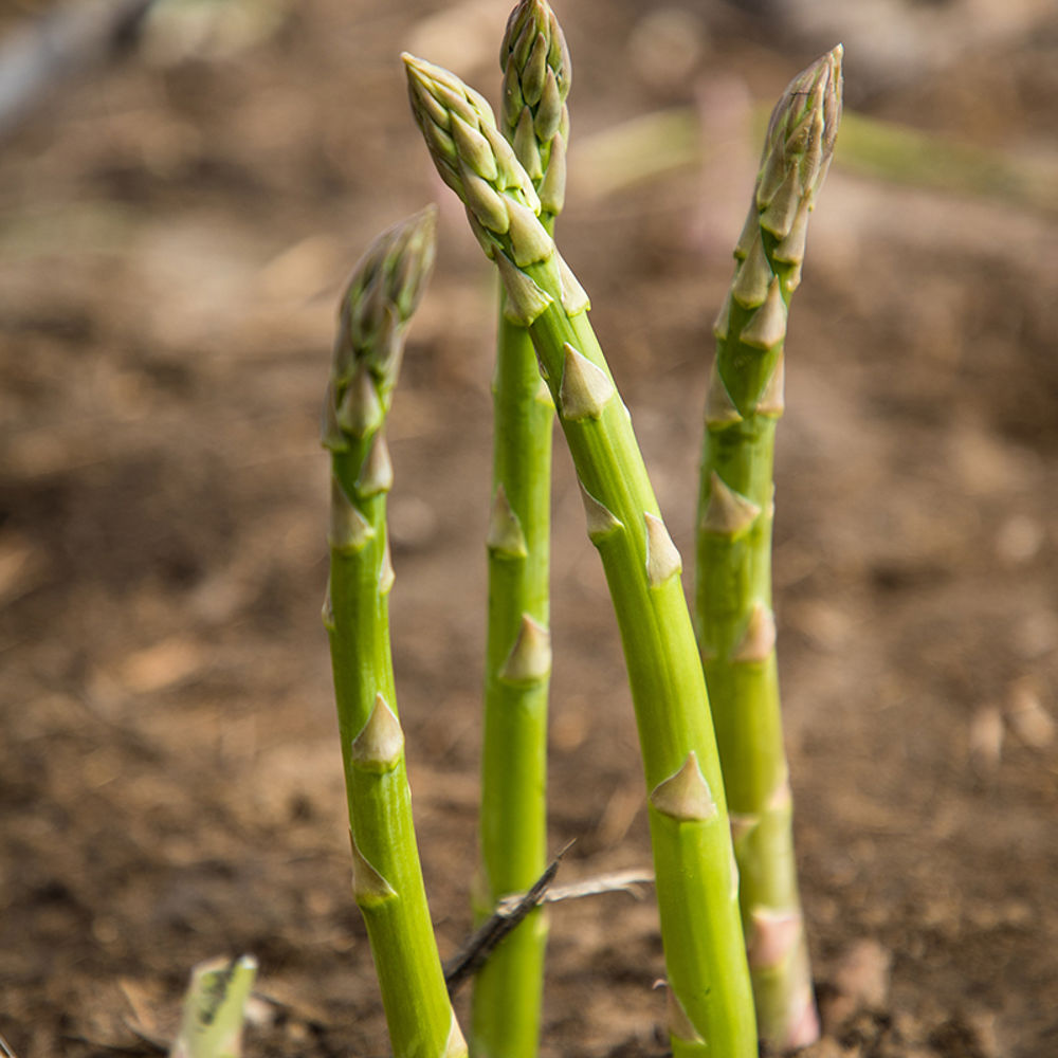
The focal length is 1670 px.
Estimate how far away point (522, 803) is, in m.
0.327
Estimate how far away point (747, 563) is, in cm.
31.2
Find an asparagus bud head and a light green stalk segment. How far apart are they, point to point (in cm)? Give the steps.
Asparagus bud head: pixel (377, 328), depth ≈ 28.4 cm
Light green stalk segment: pixel (747, 550), depth ≈ 31.0 cm
Gap in the image plane ≈ 7.7 cm
Depth gap = 31.0 − 28.4 = 2.6 cm
Total distance = √(gap in the image plane² + depth gap²) = √(7.7² + 2.6²) = 8.1 cm
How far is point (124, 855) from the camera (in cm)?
43.9
